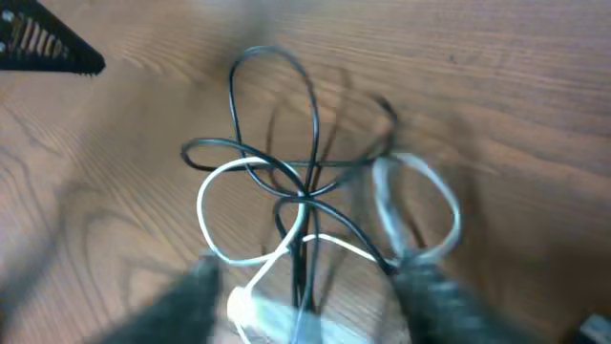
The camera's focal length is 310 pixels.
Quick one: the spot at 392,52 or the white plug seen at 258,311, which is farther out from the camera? The spot at 392,52.
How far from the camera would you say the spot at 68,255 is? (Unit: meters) About 0.356 m.
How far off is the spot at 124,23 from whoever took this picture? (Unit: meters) About 0.614 m.
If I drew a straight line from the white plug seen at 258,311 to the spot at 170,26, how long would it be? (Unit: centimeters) About 49.4 cm.
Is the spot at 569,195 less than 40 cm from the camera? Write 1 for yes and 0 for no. 1
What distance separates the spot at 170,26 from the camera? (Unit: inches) About 20.6 in.
